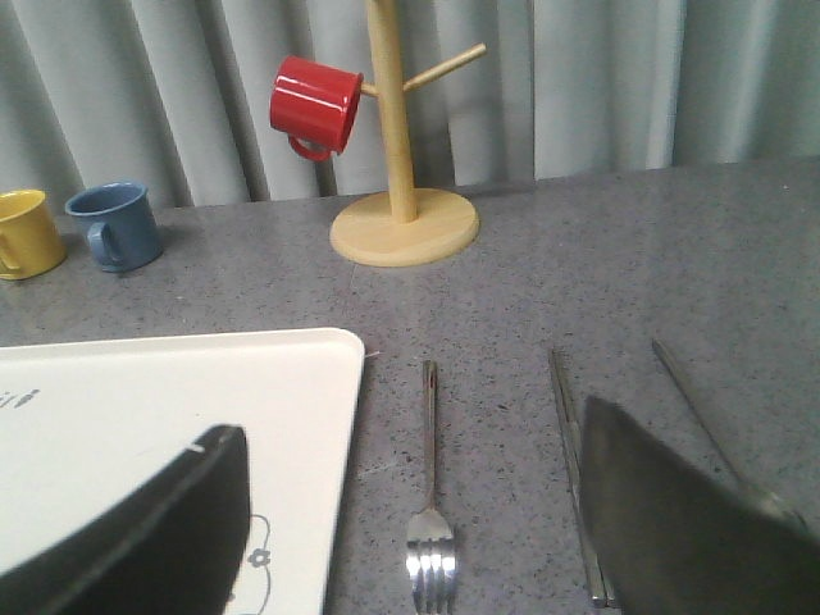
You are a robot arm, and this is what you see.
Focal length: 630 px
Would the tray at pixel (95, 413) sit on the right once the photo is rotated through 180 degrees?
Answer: Yes.
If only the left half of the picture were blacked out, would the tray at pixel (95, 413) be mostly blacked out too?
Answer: Yes.
